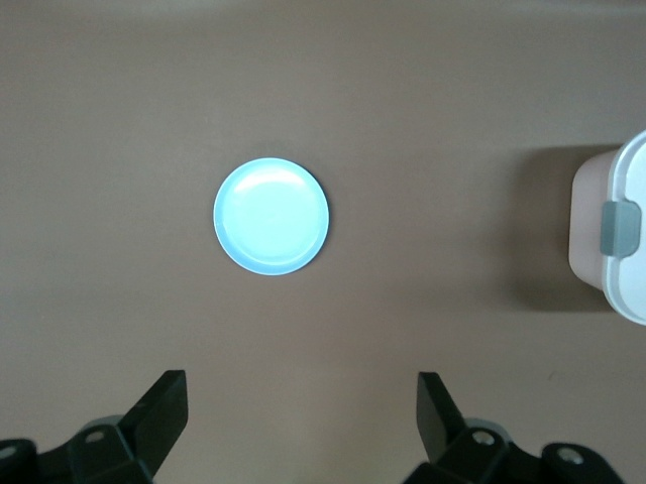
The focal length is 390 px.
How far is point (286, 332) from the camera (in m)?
0.660
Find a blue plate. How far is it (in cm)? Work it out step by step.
Pixel: (270, 216)
Endpoints: (271, 157), (271, 275)
Span in the image = 275 - 157 = 118 px
Actual span ≈ 18.7 cm
Depth = focal length * actual span / span in the image = 390 * 18.7 / 118 = 61.8 cm
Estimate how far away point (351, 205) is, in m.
0.624
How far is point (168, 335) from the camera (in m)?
0.677
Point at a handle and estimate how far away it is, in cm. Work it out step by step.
Pixel: (617, 252)
Endpoints: (618, 258), (622, 200)
Span in the image = sqrt((622 - 618)^2 + (258 - 200)^2) = 58 px
Actual span ≈ 6.8 cm
Depth = focal length * actual span / span in the image = 390 * 6.8 / 58 = 45.7 cm
